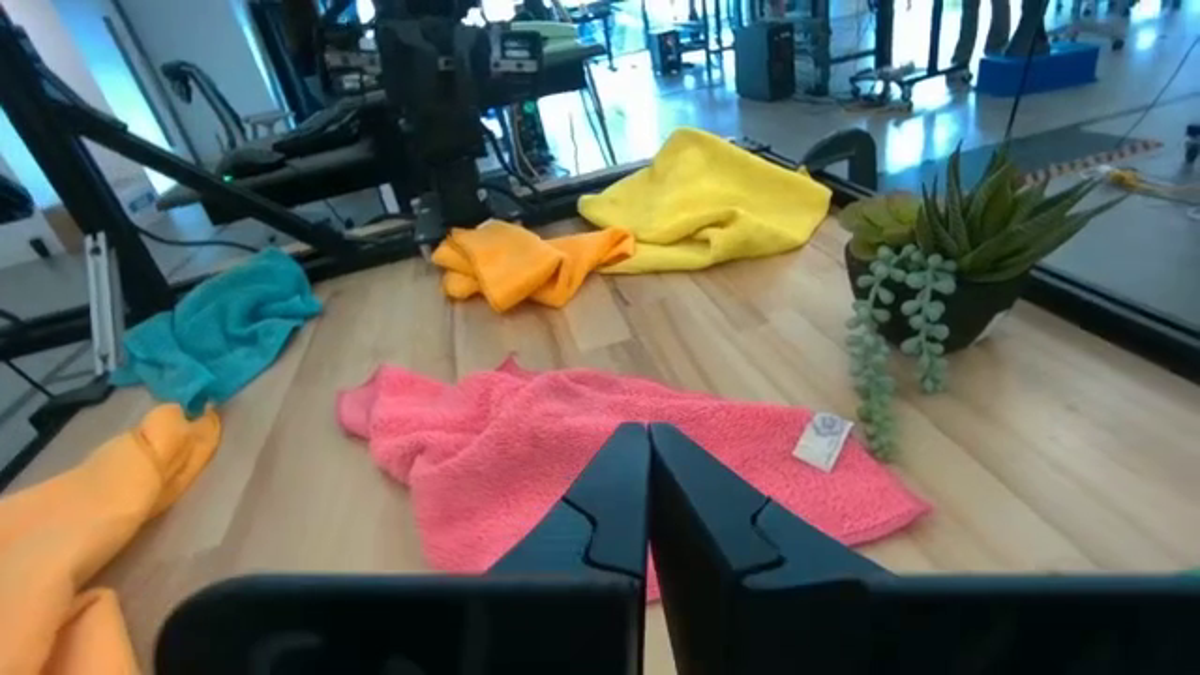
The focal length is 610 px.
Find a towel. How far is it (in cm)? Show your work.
Location: (715, 207)
Edges: (587, 219), (808, 175)
Span in pixels = √((808 - 587)² + (219 - 175)²) = 225 px
True span ≈ 23.2 cm
Distance from the camera = focal length × true span / span in pixels = 610 × 23.2 / 225 = 62.9 cm
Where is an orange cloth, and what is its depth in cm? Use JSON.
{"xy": [72, 518], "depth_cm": 34.7}
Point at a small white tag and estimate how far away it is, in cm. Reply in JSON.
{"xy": [822, 439], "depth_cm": 32.1}
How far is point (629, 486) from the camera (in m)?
0.08
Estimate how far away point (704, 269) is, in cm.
54.6
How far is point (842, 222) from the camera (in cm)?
40.8
